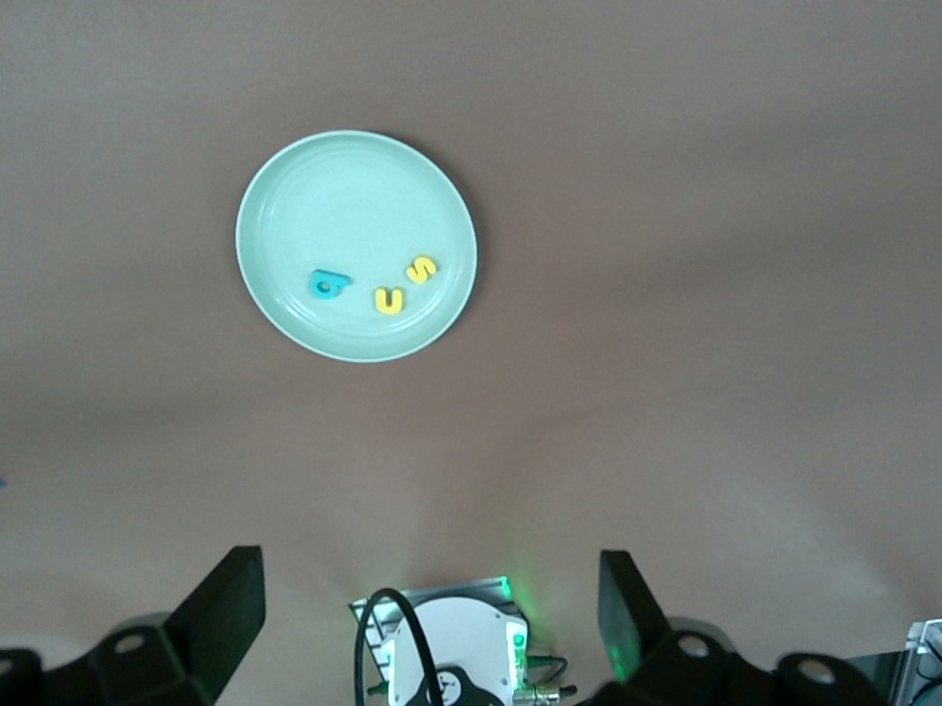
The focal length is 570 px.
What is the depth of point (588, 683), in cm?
78.6
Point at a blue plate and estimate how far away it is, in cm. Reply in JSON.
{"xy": [358, 246], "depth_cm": 49.5}
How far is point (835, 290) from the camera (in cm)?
53.0
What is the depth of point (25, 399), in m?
0.55
